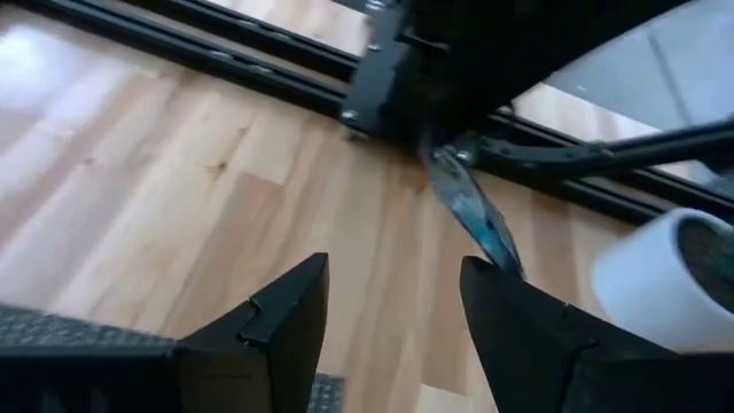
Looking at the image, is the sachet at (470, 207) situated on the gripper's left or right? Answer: right
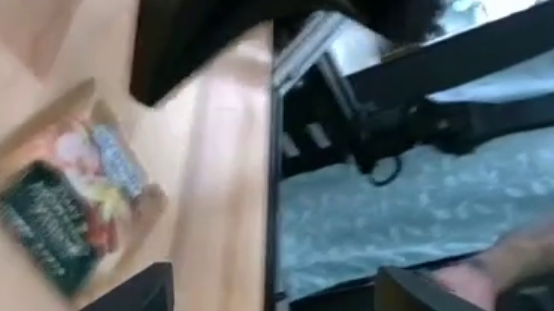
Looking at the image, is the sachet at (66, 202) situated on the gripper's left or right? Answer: left
